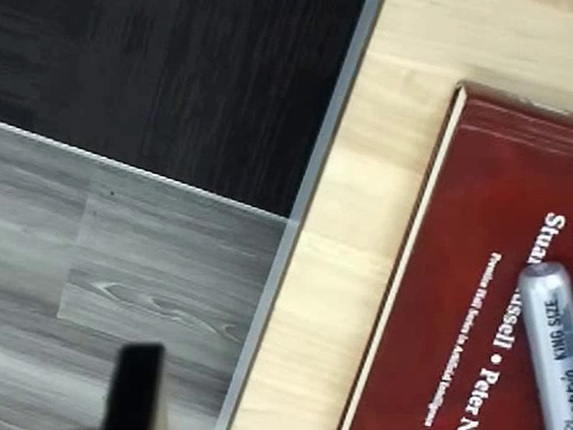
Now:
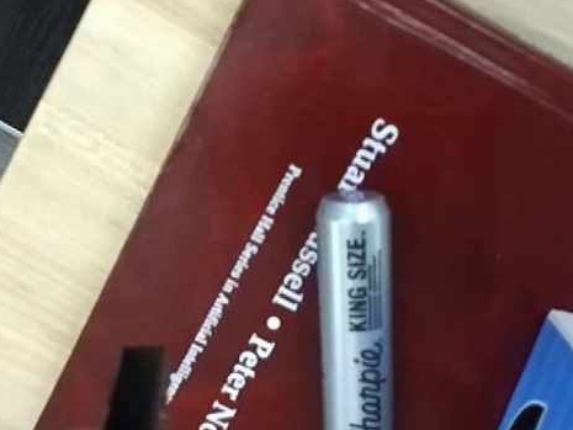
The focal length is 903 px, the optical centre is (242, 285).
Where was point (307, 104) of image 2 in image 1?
[498, 212]
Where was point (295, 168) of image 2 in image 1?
[496, 254]
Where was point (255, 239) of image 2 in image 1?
[475, 305]
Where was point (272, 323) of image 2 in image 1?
[495, 359]
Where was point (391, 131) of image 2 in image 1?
[559, 219]
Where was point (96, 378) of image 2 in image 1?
[378, 414]
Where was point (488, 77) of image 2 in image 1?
out of view
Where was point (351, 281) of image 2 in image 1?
[551, 327]
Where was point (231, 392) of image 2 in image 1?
[472, 410]
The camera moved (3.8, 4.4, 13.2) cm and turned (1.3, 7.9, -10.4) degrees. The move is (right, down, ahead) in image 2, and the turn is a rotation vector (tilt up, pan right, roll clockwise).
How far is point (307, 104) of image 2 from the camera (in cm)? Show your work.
Match in image 1: (498, 212)
Lens distortion: small
Corrected for the turn = (498, 212) rotated by (-1.3, -7.9, 10.4) degrees = (375, 269)
Shift in y = 269 − 104 = 165 px
Pixels from centre = 269 − 285 = -16 px
Depth = (focal length × move down − pixels from centre × move ahead) ÷ shift = (903 × 4.4 − (-16) × 13.2) ÷ 165 = (3973.2 − (-211.2)) ÷ 165 = 4184.4 ÷ 165 = 25.4 cm
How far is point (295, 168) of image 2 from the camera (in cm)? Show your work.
Match in image 1: (496, 254)
Lens distortion: small
Corrected for the turn = (496, 254) rotated by (-1.3, -7.9, 10.4) degrees = (366, 309)
Shift in y = 309 − 168 = 141 px
Pixels from centre = 309 − 285 = 24 px
Depth = (focal length × move down − pixels from centre × move ahead) ÷ shift = (903 × 4.4 − 24 × 13.2) ÷ 141 = (3973.2 − 316.8) ÷ 141 = 3656.4 ÷ 141 = 25.9 cm
